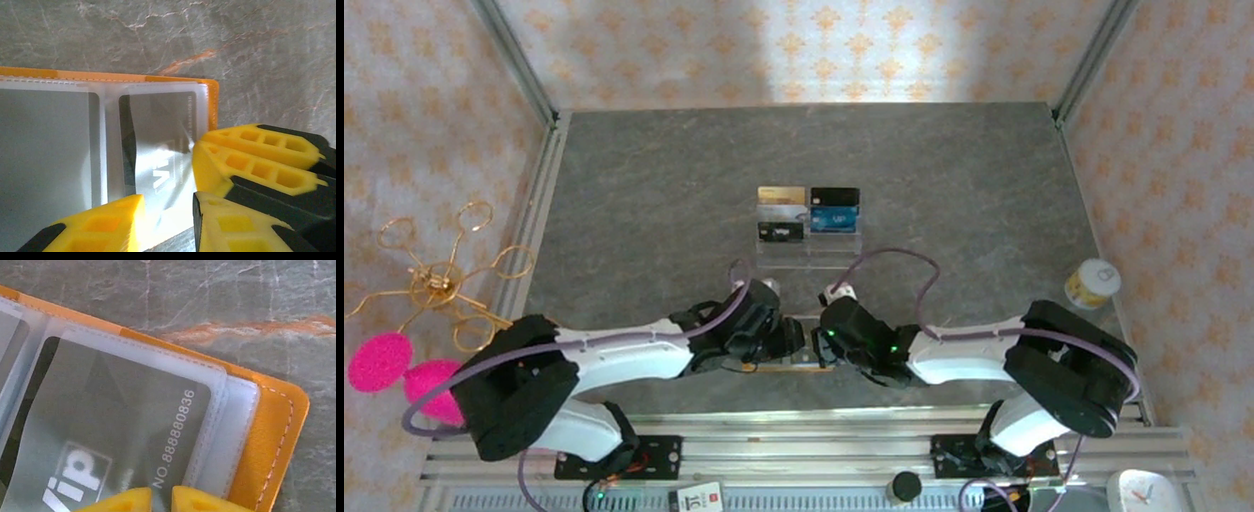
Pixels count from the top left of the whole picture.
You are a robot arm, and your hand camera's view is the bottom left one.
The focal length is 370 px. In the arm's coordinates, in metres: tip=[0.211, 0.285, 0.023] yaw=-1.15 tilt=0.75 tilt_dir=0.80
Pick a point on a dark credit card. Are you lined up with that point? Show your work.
Dark credit card: at (107, 413)
Spot straight below the gripper: (166, 504)
Error right in the picture ≈ -0.017 m
Error up in the picture ≈ 0.024 m
Picture right, in the arm's axes = (cos(yaw), sin(yaw)) = (cos(-1.15), sin(-1.15)) = (0.408, -0.913)
Picture up, in the arm's axes = (-sin(yaw), cos(yaw)) = (0.913, 0.408)
Move = error right * picture right + error up * picture up = -0.017 * (0.408, -0.913) + 0.024 * (0.913, 0.408) = (0.015, 0.025) m
Goal = tip + move = (0.211, 0.285) + (0.015, 0.025) = (0.226, 0.310) m
Length of the move = sqrt(0.015^2 + 0.025^2) = 0.029 m
Lined up (within 0.02 m)? 0.029 >= 0.02, so no
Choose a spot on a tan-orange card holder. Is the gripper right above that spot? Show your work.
Tan-orange card holder: at (277, 427)
Spot straight below the gripper: (166, 504)
Error right in the picture ≈ 0.029 m
Error up in the picture ≈ 0.020 m
Picture right, in the arm's axes = (cos(yaw), sin(yaw)) = (cos(-1.15), sin(-1.15)) = (0.408, -0.913)
Picture up, in the arm's axes = (-sin(yaw), cos(yaw)) = (0.913, 0.408)
Move = error right * picture right + error up * picture up = 0.029 * (0.408, -0.913) + 0.020 * (0.913, 0.408) = (0.030, -0.018) m
Goal = tip + move = (0.211, 0.285) + (0.030, -0.018) = (0.241, 0.267) m
Length of the move = sqrt(0.030^2 + (-0.018)^2) = 0.035 m
Lined up (within 0.02 m)? 0.035 >= 0.02, so no
